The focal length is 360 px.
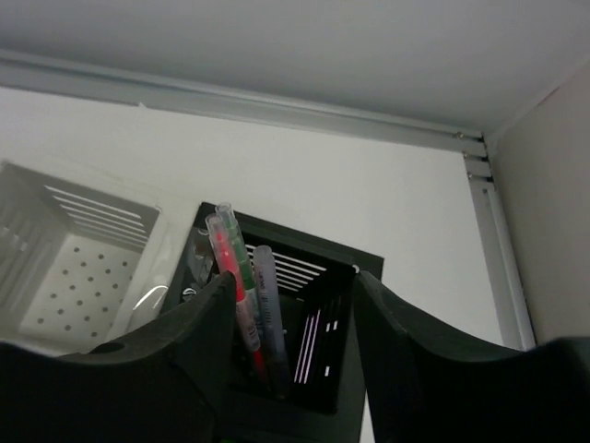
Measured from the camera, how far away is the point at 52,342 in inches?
9.05

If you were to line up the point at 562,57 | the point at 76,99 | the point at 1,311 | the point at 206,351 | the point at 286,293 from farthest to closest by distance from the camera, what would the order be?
the point at 562,57 > the point at 76,99 > the point at 286,293 > the point at 1,311 > the point at 206,351

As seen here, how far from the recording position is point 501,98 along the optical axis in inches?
17.45

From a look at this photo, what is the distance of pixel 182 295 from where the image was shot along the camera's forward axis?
0.169 metres

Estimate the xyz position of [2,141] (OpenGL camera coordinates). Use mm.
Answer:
(-245, 68, -295)

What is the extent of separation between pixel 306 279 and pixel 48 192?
0.505 ft

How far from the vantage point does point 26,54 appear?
0.343 m

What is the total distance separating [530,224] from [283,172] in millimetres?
328

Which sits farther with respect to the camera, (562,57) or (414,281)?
(562,57)

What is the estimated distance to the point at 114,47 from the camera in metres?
0.358

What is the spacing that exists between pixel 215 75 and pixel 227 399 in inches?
13.43

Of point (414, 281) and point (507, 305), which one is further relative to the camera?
point (507, 305)

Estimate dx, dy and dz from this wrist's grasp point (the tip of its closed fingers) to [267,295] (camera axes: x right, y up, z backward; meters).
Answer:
(-0.013, -0.010, -0.022)

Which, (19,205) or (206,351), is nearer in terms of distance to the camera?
(206,351)

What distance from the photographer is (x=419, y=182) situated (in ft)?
1.315

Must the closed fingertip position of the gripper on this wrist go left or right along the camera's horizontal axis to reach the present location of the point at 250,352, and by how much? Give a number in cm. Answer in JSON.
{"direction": "left", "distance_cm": 2.3}

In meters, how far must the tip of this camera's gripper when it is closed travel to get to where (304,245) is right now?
0.049

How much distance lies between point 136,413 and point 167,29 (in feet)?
1.222

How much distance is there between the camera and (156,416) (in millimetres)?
65

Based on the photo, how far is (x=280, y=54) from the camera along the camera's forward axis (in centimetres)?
37.4

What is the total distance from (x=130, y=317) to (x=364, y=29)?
331mm

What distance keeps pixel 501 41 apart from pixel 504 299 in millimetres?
272

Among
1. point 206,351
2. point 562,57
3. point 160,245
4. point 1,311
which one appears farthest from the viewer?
point 562,57

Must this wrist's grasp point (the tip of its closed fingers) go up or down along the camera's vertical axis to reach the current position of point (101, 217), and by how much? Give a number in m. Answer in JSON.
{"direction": "up", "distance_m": 0.027}

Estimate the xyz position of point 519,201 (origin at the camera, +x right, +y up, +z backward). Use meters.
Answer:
(0.289, 0.029, -0.472)

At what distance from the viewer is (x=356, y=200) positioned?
36.9cm

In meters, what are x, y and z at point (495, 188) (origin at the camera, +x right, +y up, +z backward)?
(0.251, 0.045, -0.461)
